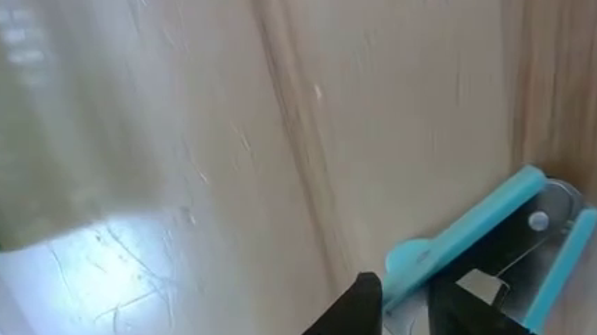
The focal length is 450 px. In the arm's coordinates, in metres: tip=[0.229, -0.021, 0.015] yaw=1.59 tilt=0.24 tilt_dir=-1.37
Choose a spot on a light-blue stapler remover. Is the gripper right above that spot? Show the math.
Light-blue stapler remover: at (517, 234)
Going straight down, the gripper lands at: (424, 235)
Gap right in the picture ≈ 0.027 m
Gap up in the picture ≈ 0.006 m
Picture right, in the arm's axes = (cos(yaw), sin(yaw)) = (cos(1.59), sin(1.59)) = (-0.019, 1.000)
Picture up, in the arm's axes = (-sin(yaw), cos(yaw)) = (-1.000, -0.019)
Move = gap right · picture right + gap up · picture up = 0.027 · (-0.019, 1.000) + 0.006 · (-1.000, -0.019) = (-0.007, 0.027) m
New position = tip + move = (0.229, -0.021) + (-0.007, 0.027) = (0.222, 0.006) m
Distance to move = √((-0.007)² + 0.027²) = 0.028 m
Lined up (within 0.02 m)? 0.028 ≥ 0.02, so no
